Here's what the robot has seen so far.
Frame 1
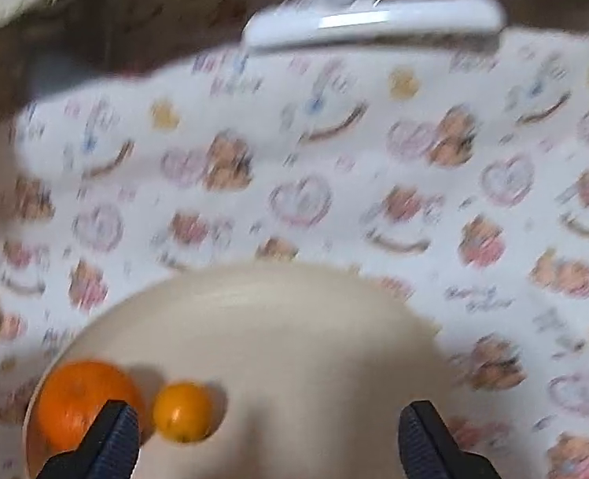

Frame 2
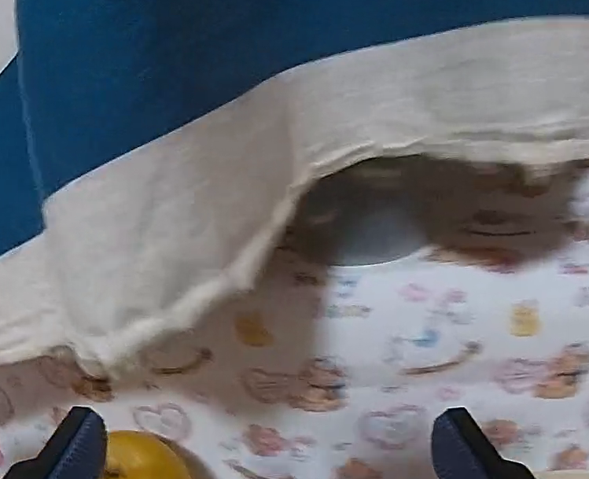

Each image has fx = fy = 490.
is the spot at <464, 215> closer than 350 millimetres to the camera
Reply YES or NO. YES
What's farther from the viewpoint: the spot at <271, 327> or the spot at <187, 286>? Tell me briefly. It would be the spot at <271, 327>.
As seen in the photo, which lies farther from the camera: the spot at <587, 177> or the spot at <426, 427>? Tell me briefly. Looks like the spot at <587, 177>.
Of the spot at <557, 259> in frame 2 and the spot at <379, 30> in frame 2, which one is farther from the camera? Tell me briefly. The spot at <557, 259> in frame 2.
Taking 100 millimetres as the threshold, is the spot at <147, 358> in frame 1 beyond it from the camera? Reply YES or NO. YES
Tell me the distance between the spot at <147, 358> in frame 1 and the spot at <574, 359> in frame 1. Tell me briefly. About 236 millimetres, straight-line.
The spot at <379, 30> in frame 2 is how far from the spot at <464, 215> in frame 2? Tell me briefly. ~151 millimetres
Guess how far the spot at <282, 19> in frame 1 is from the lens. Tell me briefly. Approximately 240 millimetres.
